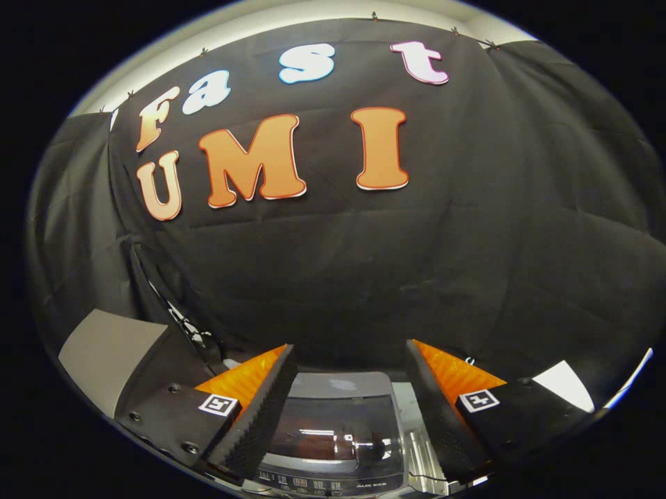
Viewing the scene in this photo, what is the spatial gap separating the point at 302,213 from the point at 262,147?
30.1 cm

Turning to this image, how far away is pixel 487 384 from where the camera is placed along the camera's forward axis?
69 mm

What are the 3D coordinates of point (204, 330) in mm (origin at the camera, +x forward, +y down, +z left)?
(1183, 589, 851)

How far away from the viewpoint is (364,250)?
78.7cm

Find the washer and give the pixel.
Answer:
(334,436)

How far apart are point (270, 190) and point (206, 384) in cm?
71.7

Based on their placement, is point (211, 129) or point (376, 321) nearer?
point (211, 129)

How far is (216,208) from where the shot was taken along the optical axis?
74.6 cm

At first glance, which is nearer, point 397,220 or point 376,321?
point 397,220

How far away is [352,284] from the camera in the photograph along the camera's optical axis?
84.7 cm

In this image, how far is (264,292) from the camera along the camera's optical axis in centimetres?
89.9

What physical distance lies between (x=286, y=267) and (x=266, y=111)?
65.9 centimetres

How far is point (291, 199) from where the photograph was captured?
0.726 m

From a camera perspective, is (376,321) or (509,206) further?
(376,321)

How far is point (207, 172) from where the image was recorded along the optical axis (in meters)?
0.679

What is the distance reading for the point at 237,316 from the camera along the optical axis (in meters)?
1.003

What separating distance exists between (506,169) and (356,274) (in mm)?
773

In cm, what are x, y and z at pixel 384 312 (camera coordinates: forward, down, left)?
(89.6, 30.9, -21.6)
